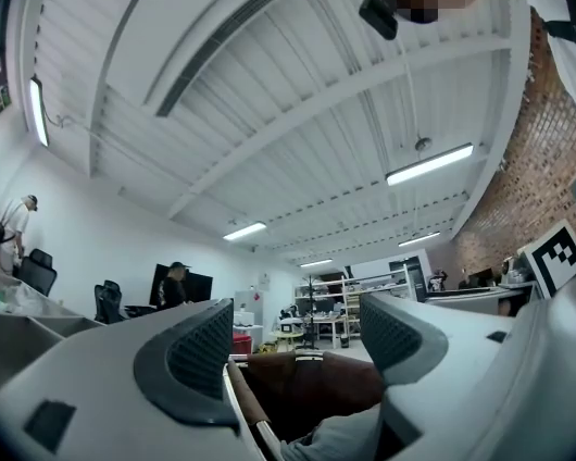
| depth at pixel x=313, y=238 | 465.9cm |
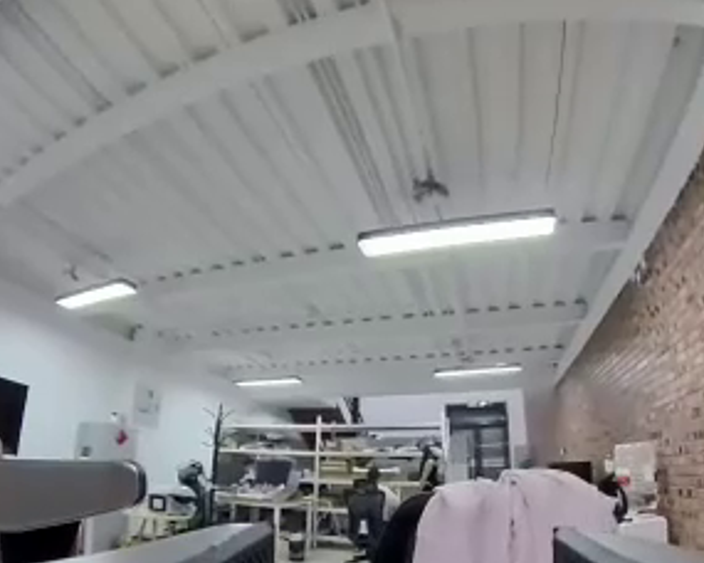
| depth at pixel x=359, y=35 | 144.4cm |
